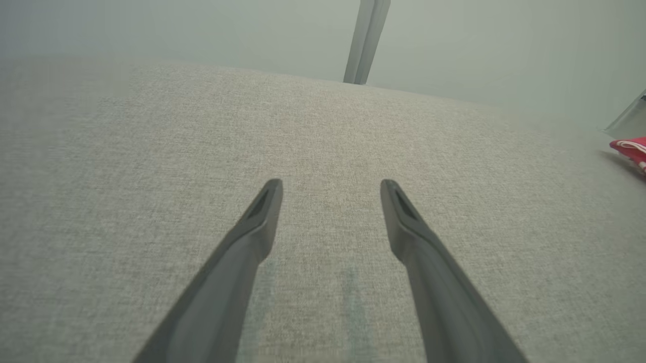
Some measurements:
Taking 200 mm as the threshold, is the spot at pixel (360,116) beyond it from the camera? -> yes
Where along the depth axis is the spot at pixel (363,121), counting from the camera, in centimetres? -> 26.3
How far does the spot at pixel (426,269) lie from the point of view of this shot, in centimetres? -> 7.2
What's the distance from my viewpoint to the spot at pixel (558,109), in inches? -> 32.7
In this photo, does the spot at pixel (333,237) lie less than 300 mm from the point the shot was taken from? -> yes
